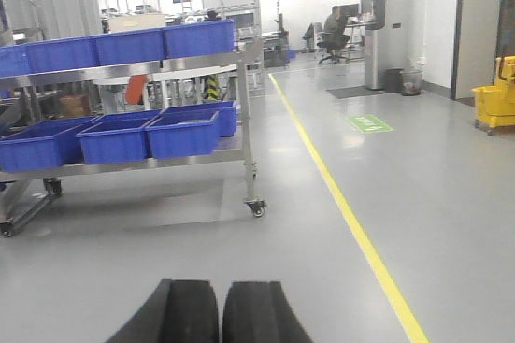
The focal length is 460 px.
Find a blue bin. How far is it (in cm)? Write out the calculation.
Position in the image: (208, 37)
Edges: (165, 43), (234, 35)
Size in pixels = √((234 - 165)² + (43 - 35)²) = 69 px
Actual size ≈ 34.6 cm
Depth = focal length × actual size / size in pixels = 460 × 34.6 / 69 = 230.7 cm
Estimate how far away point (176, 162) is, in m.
2.40
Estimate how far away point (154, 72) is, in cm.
230.7
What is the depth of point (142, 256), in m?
2.21
